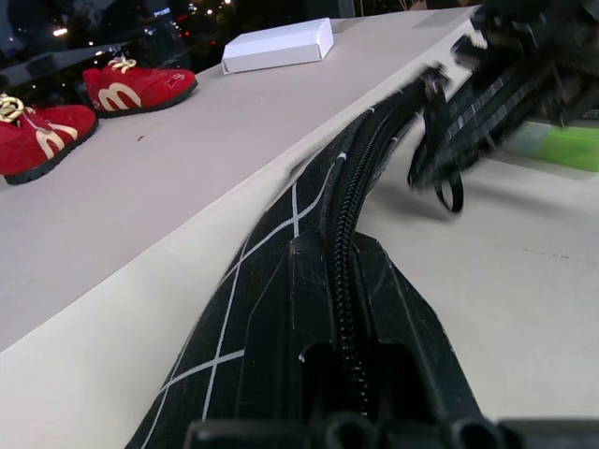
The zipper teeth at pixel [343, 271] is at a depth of three inches.
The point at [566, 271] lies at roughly seven inches from the camera.
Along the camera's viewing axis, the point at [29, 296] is ten inches out.
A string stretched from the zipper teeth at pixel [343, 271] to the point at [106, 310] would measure eight inches.
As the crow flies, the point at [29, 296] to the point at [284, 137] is nine inches.
